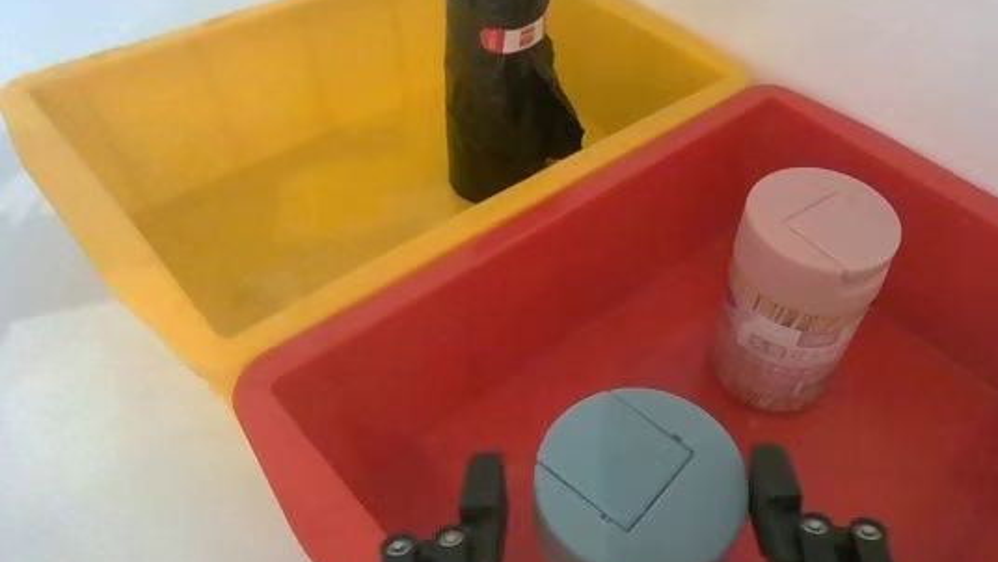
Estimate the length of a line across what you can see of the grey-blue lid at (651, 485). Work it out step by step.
Physical span ~ 4.9 cm
Endpoints: (535, 485), (745, 485)
Span in pixels = 745 - 535 = 210 px
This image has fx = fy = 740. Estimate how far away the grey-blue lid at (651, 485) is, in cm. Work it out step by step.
Distance from the camera = focal length * physical span / span in pixels = 740 * 4.9 / 210 = 17.3 cm
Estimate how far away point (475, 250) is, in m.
0.228
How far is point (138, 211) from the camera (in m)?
0.322
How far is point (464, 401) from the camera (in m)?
0.264
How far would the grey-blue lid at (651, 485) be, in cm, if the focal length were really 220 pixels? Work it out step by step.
Distance from the camera = focal length * physical span / span in pixels = 220 * 4.9 / 210 = 5.1 cm
